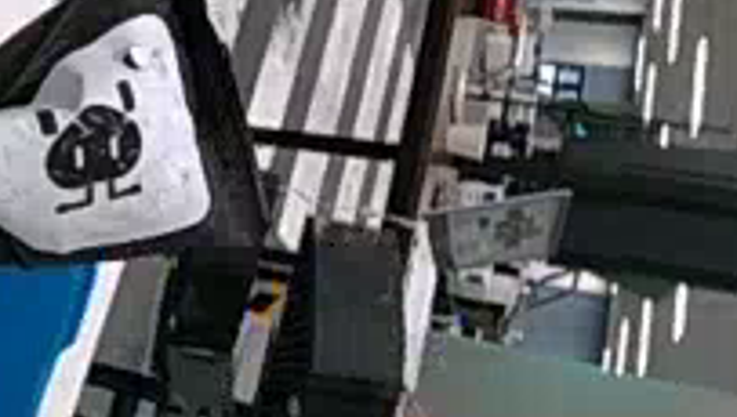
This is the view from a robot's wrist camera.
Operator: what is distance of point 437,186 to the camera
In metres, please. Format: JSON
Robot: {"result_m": 1.590}
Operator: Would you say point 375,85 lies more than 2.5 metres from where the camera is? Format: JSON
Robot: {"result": true}
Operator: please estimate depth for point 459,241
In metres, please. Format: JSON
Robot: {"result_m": 1.476}
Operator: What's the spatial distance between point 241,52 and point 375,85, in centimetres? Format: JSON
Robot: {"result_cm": 239.8}
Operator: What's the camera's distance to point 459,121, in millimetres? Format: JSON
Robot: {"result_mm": 1703}
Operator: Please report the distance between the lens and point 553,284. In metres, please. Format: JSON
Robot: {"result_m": 9.212}
